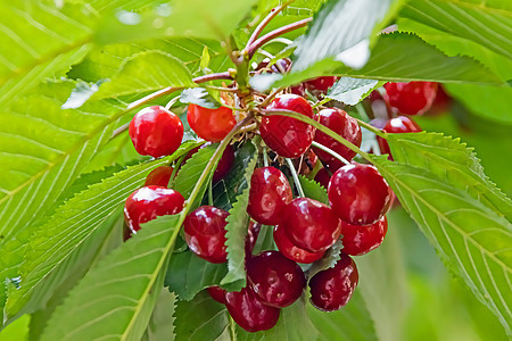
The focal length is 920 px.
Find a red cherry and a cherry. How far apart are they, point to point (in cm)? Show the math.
Red cherry: at (358, 194), depth ≈ 32.1 cm
Cherry: at (288, 126), depth ≈ 32.6 cm
Gap across the image ≈ 3.4 cm
Depth gap = 32.6 - 32.1 = 0.5 cm
Total distance = sqrt(gap across the image^2 + depth gap^2) = sqrt(3.4^2 + 0.5^2) = 3.4 cm
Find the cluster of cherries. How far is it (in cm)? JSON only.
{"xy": [277, 198], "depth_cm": 32.5}
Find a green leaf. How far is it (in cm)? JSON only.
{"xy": [76, 225], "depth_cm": 36.1}
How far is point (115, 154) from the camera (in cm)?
44.8
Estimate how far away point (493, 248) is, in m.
0.329
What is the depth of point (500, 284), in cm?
33.2
